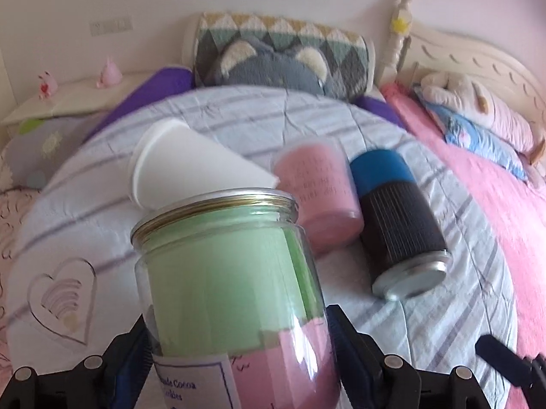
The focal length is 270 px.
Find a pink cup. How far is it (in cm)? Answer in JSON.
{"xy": [312, 169], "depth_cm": 17.8}
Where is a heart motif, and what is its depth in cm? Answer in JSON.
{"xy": [62, 296], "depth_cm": 15.8}
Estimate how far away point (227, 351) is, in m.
0.068
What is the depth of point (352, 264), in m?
0.195
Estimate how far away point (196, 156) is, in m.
0.168
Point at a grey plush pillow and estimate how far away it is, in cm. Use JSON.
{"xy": [43, 145], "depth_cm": 76.8}
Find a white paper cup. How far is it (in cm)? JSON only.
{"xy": [174, 165], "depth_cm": 16.5}
